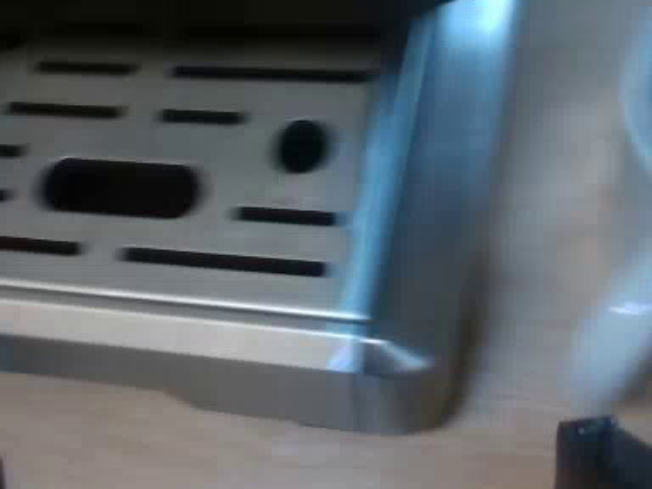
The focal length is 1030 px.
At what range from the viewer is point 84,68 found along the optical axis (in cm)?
34.7

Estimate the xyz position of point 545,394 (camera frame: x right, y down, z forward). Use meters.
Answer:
(0.071, 0.049, 0.338)

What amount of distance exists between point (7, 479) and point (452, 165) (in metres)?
0.189

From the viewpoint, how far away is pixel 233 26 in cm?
34.2

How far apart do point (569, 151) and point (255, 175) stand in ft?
0.382

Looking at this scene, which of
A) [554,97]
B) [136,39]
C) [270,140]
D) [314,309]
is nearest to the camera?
[314,309]

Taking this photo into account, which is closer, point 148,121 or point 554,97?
point 148,121

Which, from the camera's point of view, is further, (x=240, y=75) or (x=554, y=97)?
(x=554, y=97)

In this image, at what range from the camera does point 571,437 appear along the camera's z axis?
108 millimetres

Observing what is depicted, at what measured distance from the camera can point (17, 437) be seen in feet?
1.194

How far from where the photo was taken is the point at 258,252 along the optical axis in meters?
0.310

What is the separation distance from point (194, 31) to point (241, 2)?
1.8 centimetres

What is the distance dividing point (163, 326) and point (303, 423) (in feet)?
0.208

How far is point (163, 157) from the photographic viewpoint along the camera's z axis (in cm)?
32.9

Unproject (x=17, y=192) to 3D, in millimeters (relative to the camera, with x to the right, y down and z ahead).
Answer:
(-100, -17, 334)

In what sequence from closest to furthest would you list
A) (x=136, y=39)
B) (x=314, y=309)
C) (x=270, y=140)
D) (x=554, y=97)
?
(x=314, y=309)
(x=270, y=140)
(x=136, y=39)
(x=554, y=97)

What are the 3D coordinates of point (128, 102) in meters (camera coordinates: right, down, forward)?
(-0.065, -0.047, 0.339)

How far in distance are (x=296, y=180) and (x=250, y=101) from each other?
3.3cm

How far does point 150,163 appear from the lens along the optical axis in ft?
1.081

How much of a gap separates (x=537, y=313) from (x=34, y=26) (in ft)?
0.646

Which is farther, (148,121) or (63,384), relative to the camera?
(63,384)

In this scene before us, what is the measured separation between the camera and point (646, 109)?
268 mm

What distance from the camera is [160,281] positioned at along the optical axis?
31.3 centimetres
